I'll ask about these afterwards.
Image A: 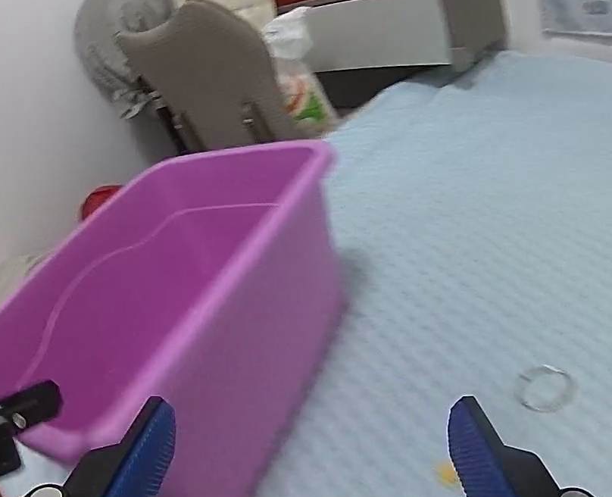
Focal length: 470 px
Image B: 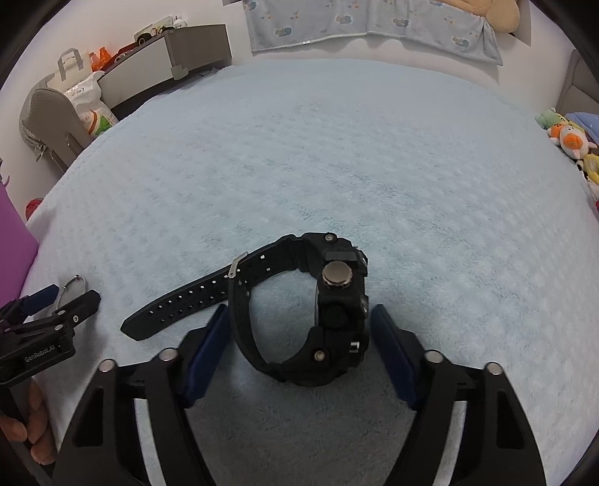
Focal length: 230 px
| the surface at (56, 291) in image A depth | 0.42 metres |
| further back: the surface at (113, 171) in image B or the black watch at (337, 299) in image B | the surface at (113, 171) in image B |
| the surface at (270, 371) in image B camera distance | 0.08 metres |
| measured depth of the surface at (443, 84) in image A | 1.04 metres |
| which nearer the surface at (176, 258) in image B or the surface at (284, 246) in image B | the surface at (284, 246) in image B |
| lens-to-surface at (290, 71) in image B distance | 0.48 metres |
